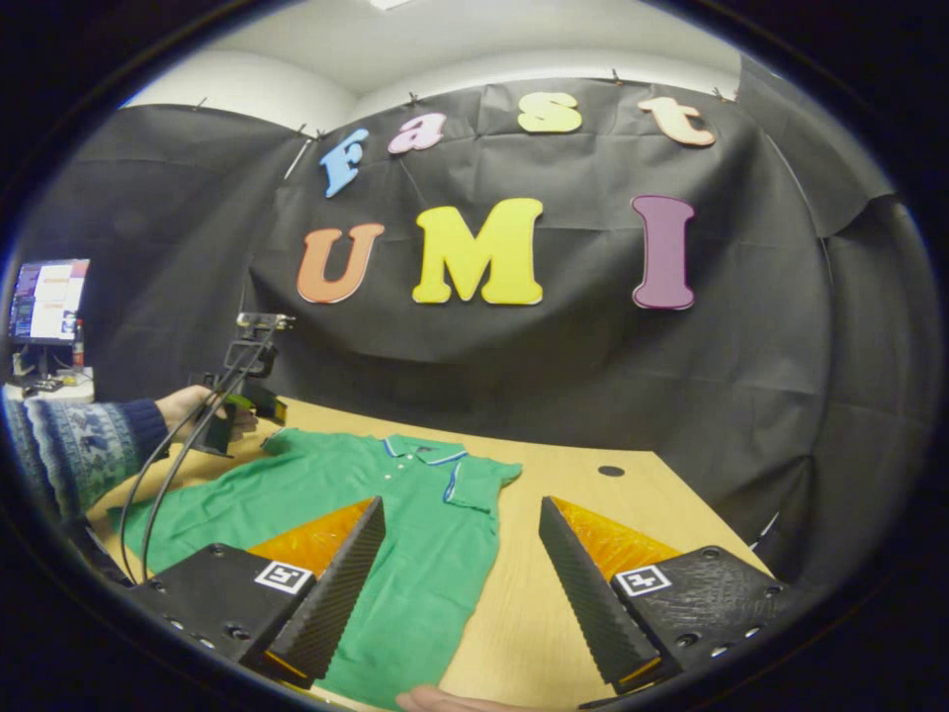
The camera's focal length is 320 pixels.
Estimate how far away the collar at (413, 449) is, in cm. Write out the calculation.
Actual size ≈ 15.4 cm
Edges: (384, 445), (463, 457)
Size in pixels = √((463 - 384)² + (457 - 445)²) = 80 px
Depth = focal length · actual size / size in pixels = 320 · 15.4 / 80 = 61.6 cm
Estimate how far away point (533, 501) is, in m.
0.425
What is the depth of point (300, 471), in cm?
43.9
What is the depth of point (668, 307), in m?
0.570
